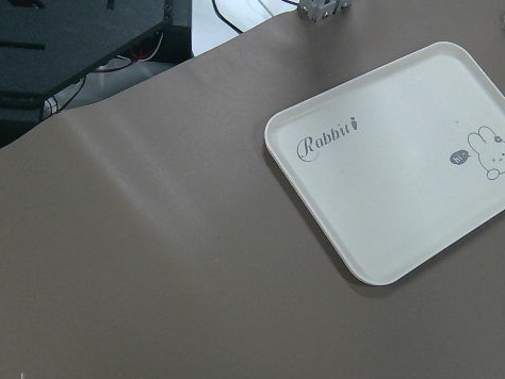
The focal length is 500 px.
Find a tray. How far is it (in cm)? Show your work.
Position in the image: (404, 157)
Edge pixels: (359, 77), (463, 234)
Apparent size = √((463 - 359)² + (234 - 77)²) = 188 px
Actual size ≈ 22.2 cm
Distance from the camera = focal length · actual size / apparent size = 500 · 22.2 / 188 = 59.0 cm
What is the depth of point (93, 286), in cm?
44.8
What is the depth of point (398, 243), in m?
0.526
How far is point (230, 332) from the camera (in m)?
0.458
